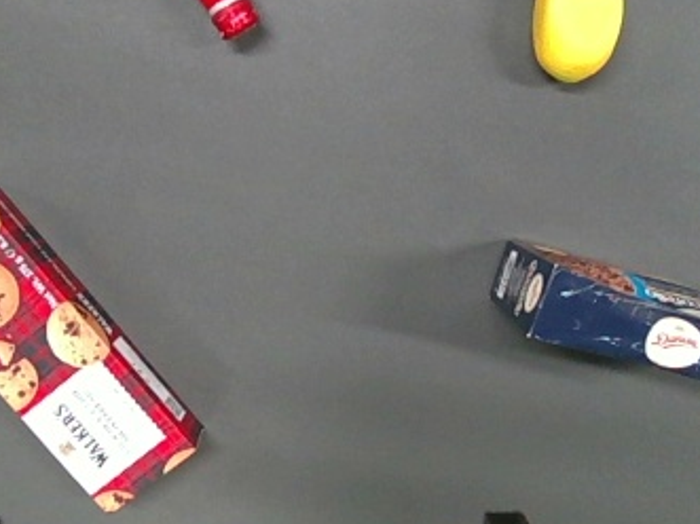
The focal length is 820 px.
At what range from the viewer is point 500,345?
1.685ft

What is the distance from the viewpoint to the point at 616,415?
527 millimetres

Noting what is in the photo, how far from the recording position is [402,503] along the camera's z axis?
0.53 metres

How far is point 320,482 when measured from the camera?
531mm

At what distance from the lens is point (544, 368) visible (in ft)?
1.70

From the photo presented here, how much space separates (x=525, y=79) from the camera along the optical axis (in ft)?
1.56

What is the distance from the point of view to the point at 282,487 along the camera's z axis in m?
0.53
